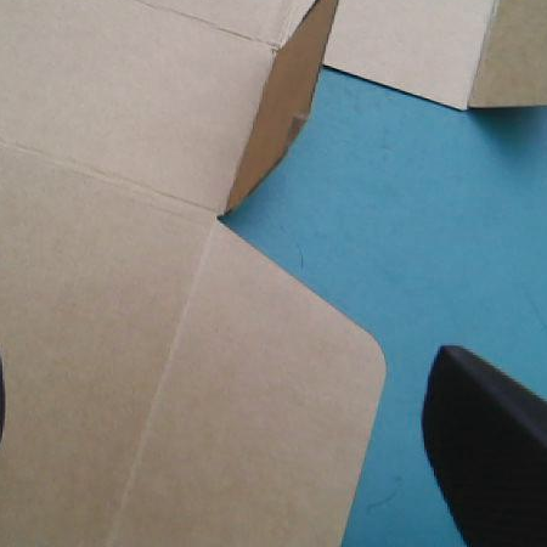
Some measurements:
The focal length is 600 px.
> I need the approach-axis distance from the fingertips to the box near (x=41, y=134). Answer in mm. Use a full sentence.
Projected onto the approach axis, the distance from the fingertips to the box near (x=41, y=134) comes to 201 millimeters.
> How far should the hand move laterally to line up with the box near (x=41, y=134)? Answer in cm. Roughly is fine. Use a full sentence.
The TCP must translate sideways to align with the box near (x=41, y=134), by 9 centimeters to the left.
